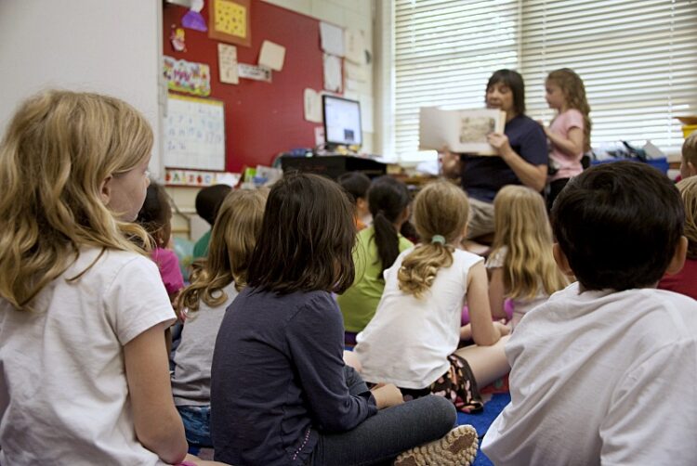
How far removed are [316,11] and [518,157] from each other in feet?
7.01

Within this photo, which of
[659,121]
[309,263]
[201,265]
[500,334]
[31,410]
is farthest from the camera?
[659,121]

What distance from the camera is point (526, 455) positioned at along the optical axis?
0.95 m

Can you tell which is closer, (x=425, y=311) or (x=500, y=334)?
(x=425, y=311)

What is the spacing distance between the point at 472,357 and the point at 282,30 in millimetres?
3016

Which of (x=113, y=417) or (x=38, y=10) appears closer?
(x=113, y=417)

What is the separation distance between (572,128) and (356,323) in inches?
64.0

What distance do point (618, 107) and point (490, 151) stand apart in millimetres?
1502

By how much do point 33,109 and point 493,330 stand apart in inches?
57.6

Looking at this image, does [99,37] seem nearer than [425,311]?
No

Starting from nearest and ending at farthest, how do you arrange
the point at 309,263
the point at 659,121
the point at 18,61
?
1. the point at 309,263
2. the point at 18,61
3. the point at 659,121

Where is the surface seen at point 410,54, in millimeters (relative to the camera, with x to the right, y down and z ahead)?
(469, -1358, 5070)

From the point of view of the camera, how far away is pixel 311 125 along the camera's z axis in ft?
15.2

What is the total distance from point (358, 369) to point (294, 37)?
122 inches

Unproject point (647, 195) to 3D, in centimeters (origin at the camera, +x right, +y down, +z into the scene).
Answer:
(38, -5, 84)

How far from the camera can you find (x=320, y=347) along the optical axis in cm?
116

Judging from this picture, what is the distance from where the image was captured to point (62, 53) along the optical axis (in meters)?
2.78

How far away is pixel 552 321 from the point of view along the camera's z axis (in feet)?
3.00

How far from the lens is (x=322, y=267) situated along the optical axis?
1229mm

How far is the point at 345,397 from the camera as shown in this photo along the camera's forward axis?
48.1 inches

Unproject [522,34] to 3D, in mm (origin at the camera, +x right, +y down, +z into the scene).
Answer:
(1204, -1371, 4613)

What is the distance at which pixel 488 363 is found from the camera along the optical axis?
6.70 feet

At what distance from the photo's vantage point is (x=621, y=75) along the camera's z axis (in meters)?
4.25
